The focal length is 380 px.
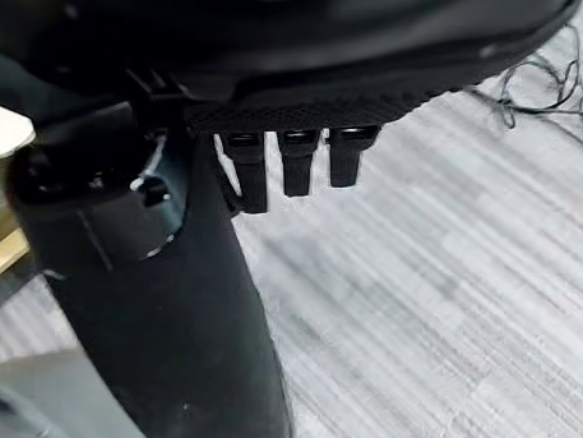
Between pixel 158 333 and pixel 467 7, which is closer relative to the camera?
pixel 467 7

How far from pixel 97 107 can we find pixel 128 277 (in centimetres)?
3.5

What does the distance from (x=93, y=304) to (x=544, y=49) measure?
41.43 inches

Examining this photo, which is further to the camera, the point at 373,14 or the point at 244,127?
the point at 244,127

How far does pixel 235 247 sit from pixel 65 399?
180mm

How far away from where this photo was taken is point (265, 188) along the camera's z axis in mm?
129

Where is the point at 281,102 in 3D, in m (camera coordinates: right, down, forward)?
(-0.002, -0.019, 0.064)

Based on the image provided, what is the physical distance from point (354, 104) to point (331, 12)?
20mm

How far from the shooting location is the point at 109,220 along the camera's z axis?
0.07 meters

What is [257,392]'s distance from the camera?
0.400 ft

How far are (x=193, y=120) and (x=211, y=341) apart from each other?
2.30 inches

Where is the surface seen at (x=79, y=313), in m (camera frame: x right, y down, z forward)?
(-0.048, 0.021, 0.083)

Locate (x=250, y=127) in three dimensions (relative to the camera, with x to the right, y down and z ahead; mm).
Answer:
(-8, -18, 73)

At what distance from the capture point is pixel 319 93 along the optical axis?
0.205 feet

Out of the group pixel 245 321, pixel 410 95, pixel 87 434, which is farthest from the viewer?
pixel 87 434

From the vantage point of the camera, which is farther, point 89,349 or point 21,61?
point 89,349

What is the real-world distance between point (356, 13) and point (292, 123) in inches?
1.04

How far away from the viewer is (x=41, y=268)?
3.04 inches

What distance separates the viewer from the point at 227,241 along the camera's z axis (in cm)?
9.4

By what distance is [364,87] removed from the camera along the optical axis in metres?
0.06

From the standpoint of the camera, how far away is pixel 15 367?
0.716 ft

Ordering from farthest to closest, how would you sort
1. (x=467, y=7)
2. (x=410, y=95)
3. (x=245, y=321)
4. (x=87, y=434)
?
(x=87, y=434)
(x=245, y=321)
(x=410, y=95)
(x=467, y=7)

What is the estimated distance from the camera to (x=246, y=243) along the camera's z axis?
65.0 cm
